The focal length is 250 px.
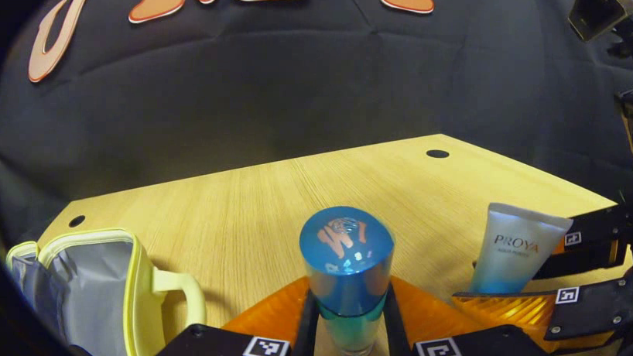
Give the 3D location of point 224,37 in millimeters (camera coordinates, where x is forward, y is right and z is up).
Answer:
(408, -202, 320)

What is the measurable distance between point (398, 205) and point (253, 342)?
0.347 meters

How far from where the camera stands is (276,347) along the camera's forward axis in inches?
2.65

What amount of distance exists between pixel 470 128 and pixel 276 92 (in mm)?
672

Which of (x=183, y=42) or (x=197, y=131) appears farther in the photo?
(x=197, y=131)

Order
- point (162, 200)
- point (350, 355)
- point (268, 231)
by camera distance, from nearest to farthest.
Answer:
point (350, 355)
point (268, 231)
point (162, 200)

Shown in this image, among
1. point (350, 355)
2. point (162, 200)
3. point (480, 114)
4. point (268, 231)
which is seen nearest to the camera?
point (350, 355)

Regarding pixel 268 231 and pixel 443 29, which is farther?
pixel 443 29

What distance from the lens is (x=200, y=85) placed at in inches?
17.78

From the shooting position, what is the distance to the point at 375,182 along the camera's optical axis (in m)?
0.461

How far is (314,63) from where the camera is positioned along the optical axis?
504mm

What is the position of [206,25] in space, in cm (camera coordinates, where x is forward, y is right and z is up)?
(37.7, -24.1, 34.3)

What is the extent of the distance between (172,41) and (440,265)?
63.3cm

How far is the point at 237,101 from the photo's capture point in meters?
0.501

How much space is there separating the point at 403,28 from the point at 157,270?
28.48 inches

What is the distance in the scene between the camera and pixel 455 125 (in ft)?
2.391

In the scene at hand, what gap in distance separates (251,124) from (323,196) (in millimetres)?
261

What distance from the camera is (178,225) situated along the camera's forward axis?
381mm

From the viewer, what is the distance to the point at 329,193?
442mm

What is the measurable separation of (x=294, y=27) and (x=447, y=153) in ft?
1.651

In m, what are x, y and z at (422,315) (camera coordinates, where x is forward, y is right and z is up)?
(0.088, 0.044, -0.071)

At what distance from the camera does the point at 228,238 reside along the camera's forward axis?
0.342m

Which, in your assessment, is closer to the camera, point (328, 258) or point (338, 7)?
point (328, 258)
